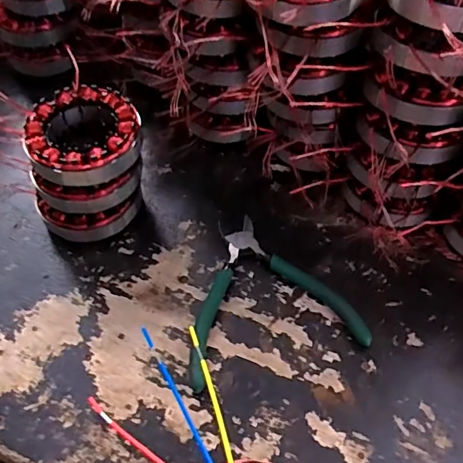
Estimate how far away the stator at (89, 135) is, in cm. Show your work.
Opposite edges: (22, 136), (141, 136)
Physical span across the line of sight: about 9.3 cm
Span in the image = 141 - 22 = 119 px
Focal length: about 480 px
Depth = focal length * physical span / span in the image = 480 * 9.3 / 119 = 37.5 cm
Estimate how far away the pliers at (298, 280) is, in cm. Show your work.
Opposite edges: (194, 331), (369, 331)
Physical span across the line of sight: about 13.8 cm
Span in the image = 369 - 194 = 175 px
Depth = focal length * physical span / span in the image = 480 * 13.8 / 175 = 37.9 cm
